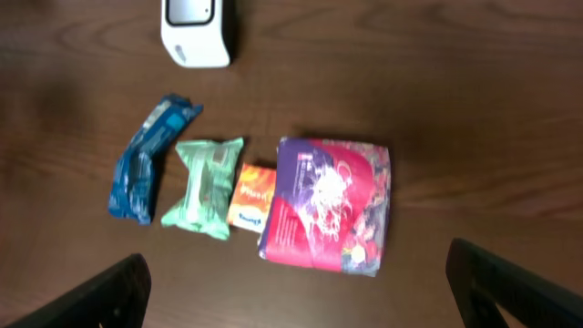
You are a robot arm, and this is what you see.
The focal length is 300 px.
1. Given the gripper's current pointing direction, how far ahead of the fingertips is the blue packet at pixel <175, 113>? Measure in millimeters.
307 mm
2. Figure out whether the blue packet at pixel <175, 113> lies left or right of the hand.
Left
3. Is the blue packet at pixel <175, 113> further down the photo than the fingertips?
No
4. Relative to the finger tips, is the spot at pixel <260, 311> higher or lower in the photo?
Lower
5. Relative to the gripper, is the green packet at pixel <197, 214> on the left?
Yes
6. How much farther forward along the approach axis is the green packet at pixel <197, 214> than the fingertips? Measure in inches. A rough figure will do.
8 in
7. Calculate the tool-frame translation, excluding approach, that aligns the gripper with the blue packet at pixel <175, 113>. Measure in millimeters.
Left by 151 mm, then down by 31 mm
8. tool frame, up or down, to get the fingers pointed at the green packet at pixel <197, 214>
Down
